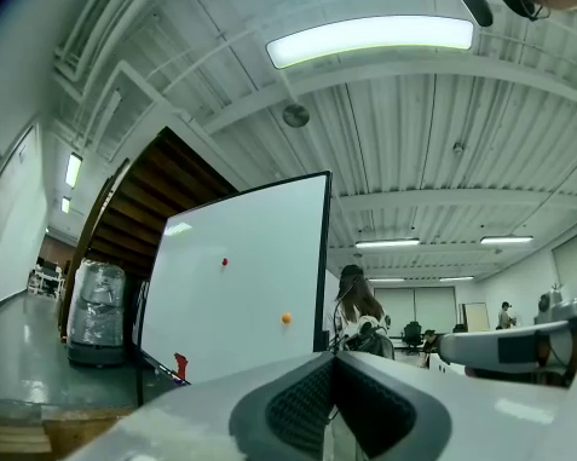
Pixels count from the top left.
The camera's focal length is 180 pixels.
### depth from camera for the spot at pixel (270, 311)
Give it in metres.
Approximately 0.549 metres.

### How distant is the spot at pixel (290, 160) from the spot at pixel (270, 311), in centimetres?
Approximately 197.0 centimetres.

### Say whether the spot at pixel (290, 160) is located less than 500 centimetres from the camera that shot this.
Yes.

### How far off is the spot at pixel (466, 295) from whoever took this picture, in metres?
Approximately 3.192 metres.

